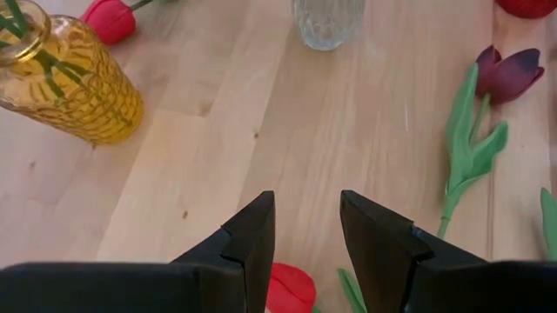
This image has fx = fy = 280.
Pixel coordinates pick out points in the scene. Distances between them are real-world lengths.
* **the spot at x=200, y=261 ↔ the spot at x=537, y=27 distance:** 14.5in
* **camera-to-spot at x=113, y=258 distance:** 8.1in
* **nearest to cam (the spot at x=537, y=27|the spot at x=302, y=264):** the spot at x=302, y=264
